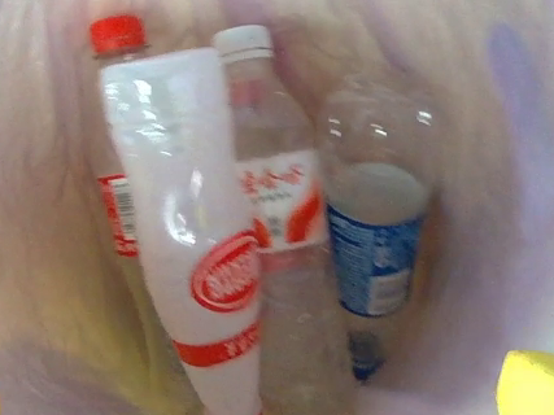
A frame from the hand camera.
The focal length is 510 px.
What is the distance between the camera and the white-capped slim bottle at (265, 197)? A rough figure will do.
Estimated at 25 centimeters.
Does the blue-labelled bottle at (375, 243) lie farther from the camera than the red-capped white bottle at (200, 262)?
Yes
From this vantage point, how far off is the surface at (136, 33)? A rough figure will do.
Depth: 26 centimeters.
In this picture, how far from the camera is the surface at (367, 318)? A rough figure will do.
Roughly 31 centimeters.
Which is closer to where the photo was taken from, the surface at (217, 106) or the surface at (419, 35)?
The surface at (217, 106).
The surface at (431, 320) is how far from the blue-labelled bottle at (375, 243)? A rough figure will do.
It comes to 6 centimeters.
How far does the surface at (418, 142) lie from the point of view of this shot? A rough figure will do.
Somewhere near 26 centimeters.
